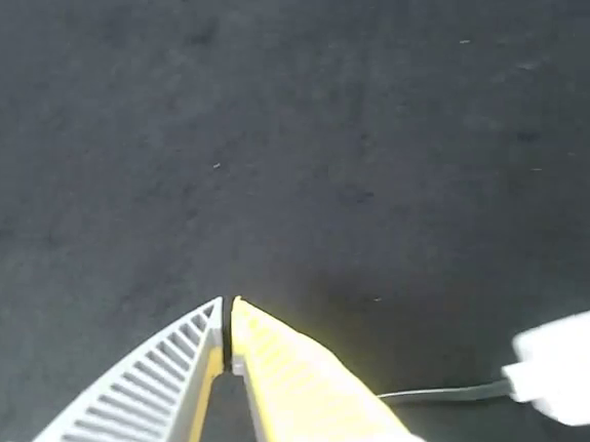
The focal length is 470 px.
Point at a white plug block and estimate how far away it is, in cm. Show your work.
Location: (551, 376)
Endpoints: (546, 324), (546, 414)
Apparent span = 414 - 324 = 90 px
Physical span ≈ 3.0 cm
Distance from the camera = focal length · physical span / apparent span = 470 · 3.0 / 90 = 15.7 cm
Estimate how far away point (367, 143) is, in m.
0.171
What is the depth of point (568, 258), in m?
0.164
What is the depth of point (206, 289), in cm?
16.9
